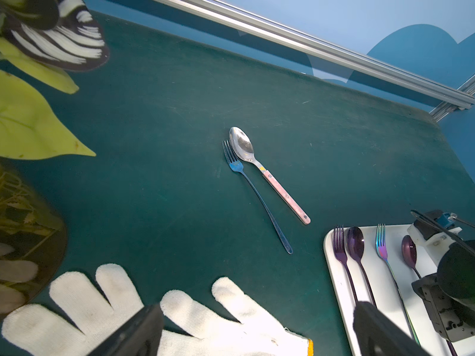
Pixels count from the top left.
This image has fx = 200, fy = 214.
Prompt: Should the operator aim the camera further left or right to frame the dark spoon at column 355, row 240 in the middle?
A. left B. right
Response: B. right

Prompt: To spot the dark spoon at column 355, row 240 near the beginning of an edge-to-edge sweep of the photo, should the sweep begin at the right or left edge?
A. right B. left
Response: A. right

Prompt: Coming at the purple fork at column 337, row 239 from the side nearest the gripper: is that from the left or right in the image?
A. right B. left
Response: B. left

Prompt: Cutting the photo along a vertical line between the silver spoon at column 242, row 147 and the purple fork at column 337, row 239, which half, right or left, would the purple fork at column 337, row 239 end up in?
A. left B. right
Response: B. right

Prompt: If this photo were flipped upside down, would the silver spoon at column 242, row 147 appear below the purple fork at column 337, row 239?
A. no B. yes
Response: B. yes

